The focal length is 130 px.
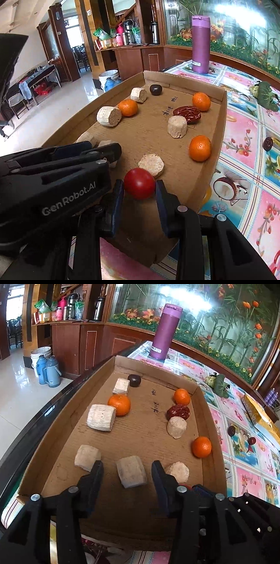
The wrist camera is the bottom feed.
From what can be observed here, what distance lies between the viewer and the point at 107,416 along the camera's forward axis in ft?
0.491

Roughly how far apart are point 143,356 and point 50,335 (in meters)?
1.877

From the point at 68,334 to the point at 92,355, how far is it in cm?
39.3

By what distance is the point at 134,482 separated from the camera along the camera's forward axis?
113 millimetres

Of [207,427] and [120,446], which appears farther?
[207,427]

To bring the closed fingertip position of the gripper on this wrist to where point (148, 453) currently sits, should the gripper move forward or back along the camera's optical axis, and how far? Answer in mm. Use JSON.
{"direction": "forward", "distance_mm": 37}

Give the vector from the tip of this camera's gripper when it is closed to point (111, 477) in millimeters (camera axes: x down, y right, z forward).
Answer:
(18, -18, 5)

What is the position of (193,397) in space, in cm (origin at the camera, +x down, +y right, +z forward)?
(-6.3, 12.6, 28.7)

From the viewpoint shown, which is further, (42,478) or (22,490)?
(42,478)

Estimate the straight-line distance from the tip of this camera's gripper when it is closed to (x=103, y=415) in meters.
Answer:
0.062

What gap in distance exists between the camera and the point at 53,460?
120 mm

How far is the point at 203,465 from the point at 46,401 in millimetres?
1447

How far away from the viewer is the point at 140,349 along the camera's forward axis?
0.434 meters

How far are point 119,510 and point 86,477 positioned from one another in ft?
0.190

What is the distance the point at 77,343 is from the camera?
1074 millimetres

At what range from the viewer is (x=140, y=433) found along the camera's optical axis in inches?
7.19

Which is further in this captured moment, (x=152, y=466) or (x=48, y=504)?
(x=152, y=466)

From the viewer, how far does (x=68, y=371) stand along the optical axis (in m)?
1.333

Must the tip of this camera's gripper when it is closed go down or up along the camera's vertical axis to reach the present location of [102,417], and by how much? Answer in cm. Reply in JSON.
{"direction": "up", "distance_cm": 4.8}

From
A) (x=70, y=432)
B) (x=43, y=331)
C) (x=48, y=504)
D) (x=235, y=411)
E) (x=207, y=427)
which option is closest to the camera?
(x=48, y=504)

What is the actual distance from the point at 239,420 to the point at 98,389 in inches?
15.74

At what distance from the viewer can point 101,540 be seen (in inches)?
2.45

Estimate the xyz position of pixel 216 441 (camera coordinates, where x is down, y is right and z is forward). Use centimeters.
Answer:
(2.5, 11.6, 17.5)

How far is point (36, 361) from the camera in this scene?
1.097 metres

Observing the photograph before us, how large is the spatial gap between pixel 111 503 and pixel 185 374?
0.426m

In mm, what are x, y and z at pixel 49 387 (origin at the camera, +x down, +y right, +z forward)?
(-440, -1055, 1247)

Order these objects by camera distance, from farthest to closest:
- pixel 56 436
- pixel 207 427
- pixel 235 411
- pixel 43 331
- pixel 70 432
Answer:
pixel 43 331 > pixel 235 411 > pixel 207 427 > pixel 70 432 > pixel 56 436
